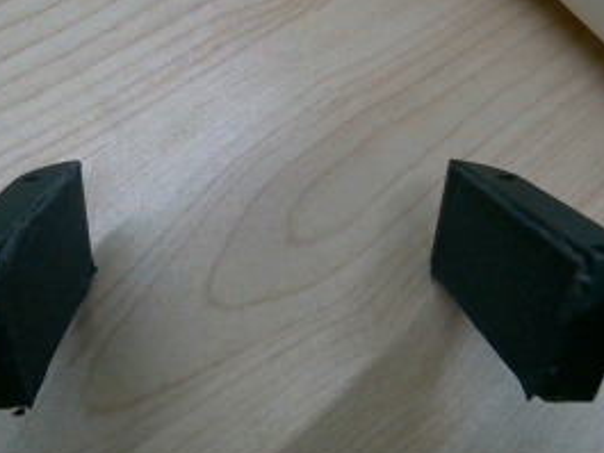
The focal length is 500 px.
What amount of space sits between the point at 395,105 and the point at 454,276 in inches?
1.94

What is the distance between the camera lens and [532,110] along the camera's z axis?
0.438 ft

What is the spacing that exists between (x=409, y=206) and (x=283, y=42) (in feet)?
0.182

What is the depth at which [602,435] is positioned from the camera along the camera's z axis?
0.338ft

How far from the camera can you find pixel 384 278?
0.358 ft

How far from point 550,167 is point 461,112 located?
0.024 m

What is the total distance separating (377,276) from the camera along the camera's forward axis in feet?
0.358

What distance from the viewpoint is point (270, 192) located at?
11.4 centimetres

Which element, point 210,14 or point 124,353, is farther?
point 210,14

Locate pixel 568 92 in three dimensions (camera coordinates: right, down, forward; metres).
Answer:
(0.068, -0.035, 0.137)

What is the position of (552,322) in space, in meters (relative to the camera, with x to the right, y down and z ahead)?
(0.035, 0.013, 0.075)

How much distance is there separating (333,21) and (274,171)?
2.00 inches

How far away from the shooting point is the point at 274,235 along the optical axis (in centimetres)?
11.0

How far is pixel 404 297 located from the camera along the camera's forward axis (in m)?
0.108

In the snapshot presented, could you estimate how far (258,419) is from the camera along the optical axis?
3.71 inches

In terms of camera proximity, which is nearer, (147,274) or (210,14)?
(147,274)

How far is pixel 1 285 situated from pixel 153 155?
0.193ft

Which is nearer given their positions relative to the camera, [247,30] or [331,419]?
[331,419]

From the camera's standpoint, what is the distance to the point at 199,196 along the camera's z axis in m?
0.111

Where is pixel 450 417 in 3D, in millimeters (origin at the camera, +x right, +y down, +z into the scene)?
(28, 36, 100)

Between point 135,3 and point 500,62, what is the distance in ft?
0.329
